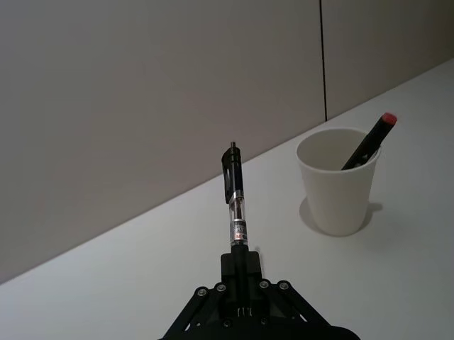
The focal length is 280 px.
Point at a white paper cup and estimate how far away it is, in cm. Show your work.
Pixel: (338, 194)
Endpoints: (332, 128), (357, 230)
Size in the image = sqrt((357 - 332)**2 + (230 - 128)**2) = 105 px
Actual size ~ 12.2 cm
Depth = focal length * actual size / size in the image = 280 * 12.2 / 105 = 32.5 cm
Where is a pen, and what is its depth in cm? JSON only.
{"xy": [369, 145], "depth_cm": 27.0}
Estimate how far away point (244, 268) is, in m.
0.16
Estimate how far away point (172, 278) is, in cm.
31.3
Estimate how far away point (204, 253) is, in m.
0.33
